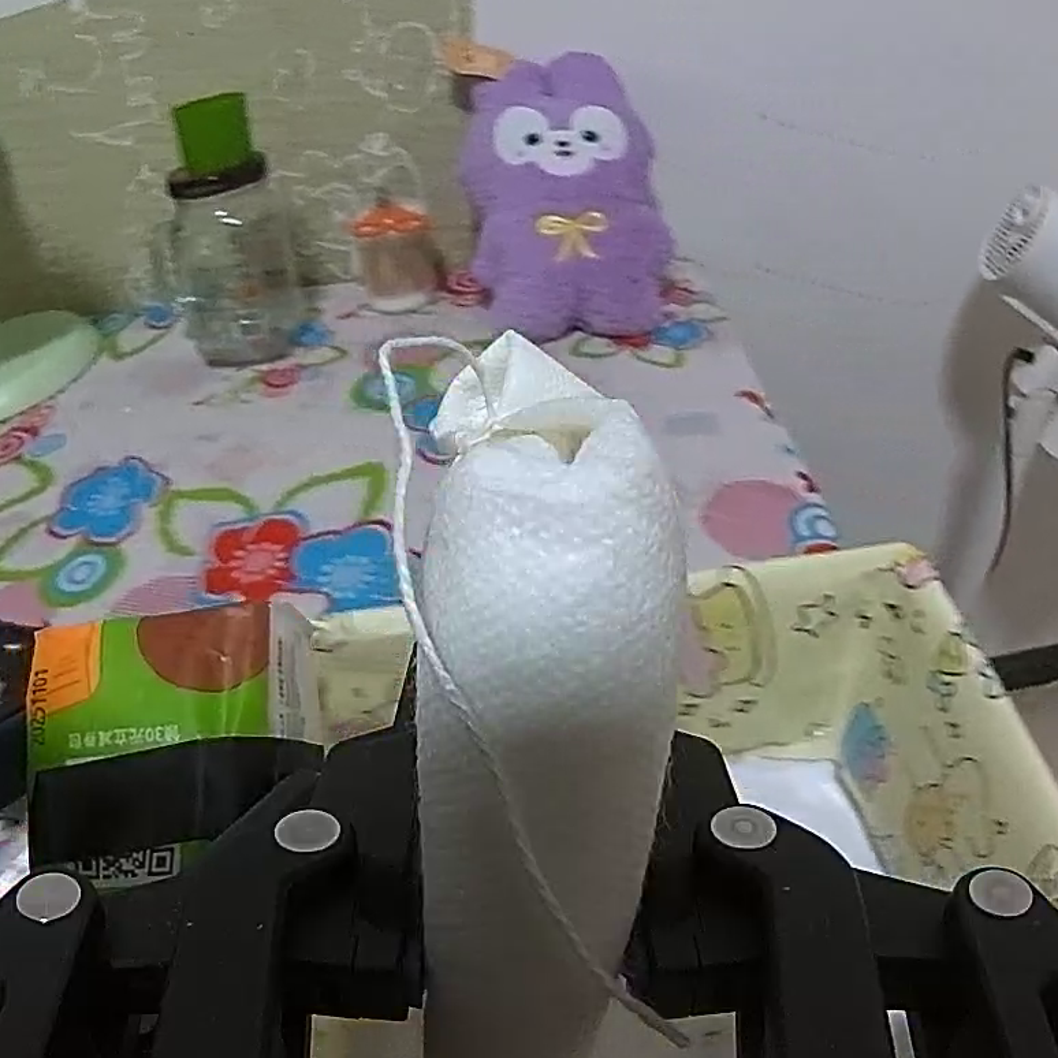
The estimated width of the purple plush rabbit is 12.0 centimetres.
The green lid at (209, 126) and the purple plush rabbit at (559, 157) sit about 23.4 centimetres from each other.
